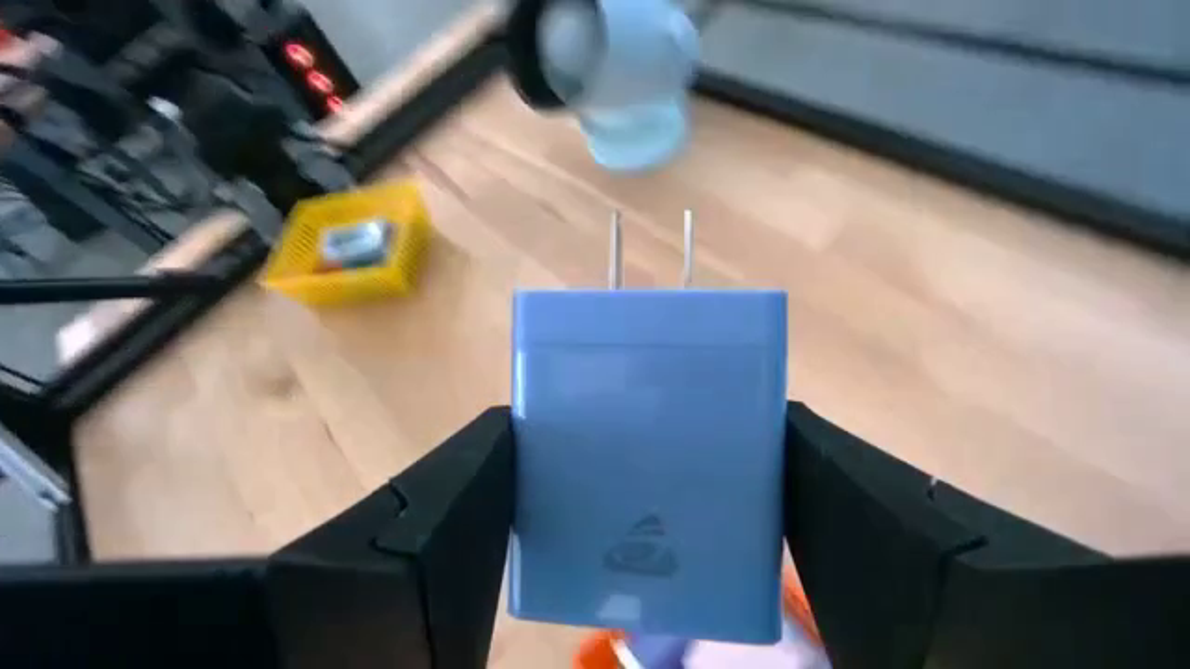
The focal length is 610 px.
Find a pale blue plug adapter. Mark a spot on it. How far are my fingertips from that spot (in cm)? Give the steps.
Where the fingertips would meet: pixel (651, 433), depth ≈ 10.9 cm
Pale blue plug adapter: pixel (649, 456), depth ≈ 9.2 cm
Forward = object depth - fingertip depth = 9.2 - 10.9 = -1.7 cm
Right of the fingertips ≈ -0.2 cm
Down from the fingertips ≈ 0.1 cm
Distance = √(forward² + right² + down²) = √((-1.7)² + (-0.2)² + 0.1²) = 1.7 cm
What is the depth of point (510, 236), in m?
0.593
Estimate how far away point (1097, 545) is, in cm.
30.5
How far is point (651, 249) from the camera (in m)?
0.521
